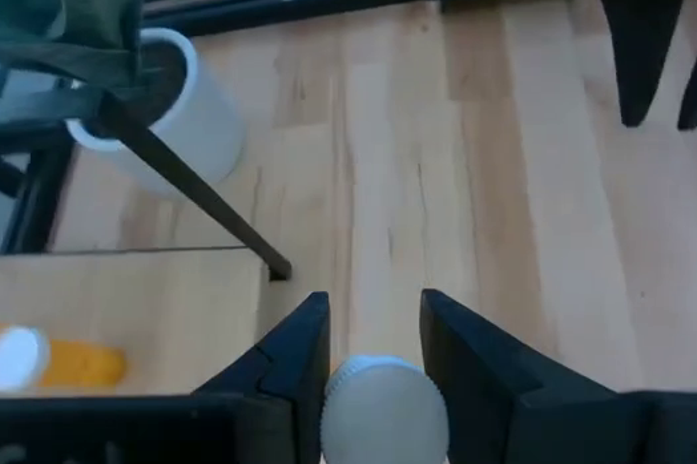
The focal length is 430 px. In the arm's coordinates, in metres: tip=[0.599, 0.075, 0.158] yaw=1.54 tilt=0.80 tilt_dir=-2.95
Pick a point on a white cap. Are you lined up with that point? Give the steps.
White cap: pixel (386, 430)
Spot straight below the gripper: (409, 378)
Error right in the picture ~ 0.005 m (measured in the arm's xy plane; from this camera angle, the point appears left of the landing spot)
Error up in the picture ~ -0.027 m
Picture right, in the arm's axes = (cos(yaw), sin(yaw)) = (cos(1.54), sin(1.54)) = (0.031, 1.000)
Picture up, in the arm's axes = (-sin(yaw), cos(yaw)) = (-1.000, 0.031)
Move = error right * picture right + error up * picture up = 0.005 * (0.031, 1.000) + (-0.027) * (-1.000, 0.031) = (0.027, 0.004) m
New position = tip + move = (0.599, 0.075) + (0.027, 0.004) = (0.626, 0.079) m
Distance to move = sqrt(0.027**2 + 0.004**2) = 0.027 m
Lined up (within 0.02 m)? 0.027 >= 0.02, so no
